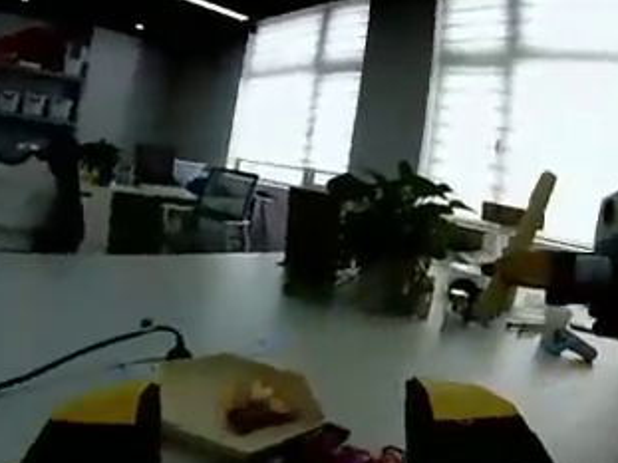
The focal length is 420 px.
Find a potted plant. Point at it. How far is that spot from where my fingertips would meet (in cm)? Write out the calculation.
Where the fingertips would meet: pixel (278, 361), depth ~ 12.4 cm
Potted plant: pixel (396, 233), depth ~ 100.5 cm
Ahead = object depth - fingertip depth = 100.5 - 12.4 = 88.1 cm
Right of the fingertips ~ 27.4 cm
Down from the fingertips ~ 3.2 cm
Distance = sqrt(ahead**2 + right**2 + down**2) = sqrt(88.1**2 + 27.4**2 + 3.2**2) = 92.3 cm
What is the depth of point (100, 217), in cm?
265.7
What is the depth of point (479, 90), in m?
2.455
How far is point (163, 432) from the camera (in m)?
0.388
